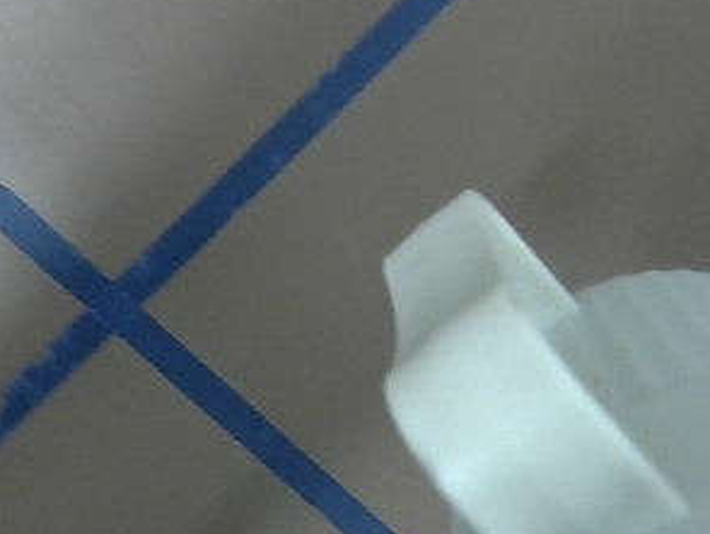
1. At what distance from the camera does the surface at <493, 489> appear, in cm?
12.5 cm.
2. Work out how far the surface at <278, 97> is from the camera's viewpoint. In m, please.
About 0.285 m from the camera.
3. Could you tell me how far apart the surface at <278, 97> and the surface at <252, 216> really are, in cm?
About 3.1 cm apart.
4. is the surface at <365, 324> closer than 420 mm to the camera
yes
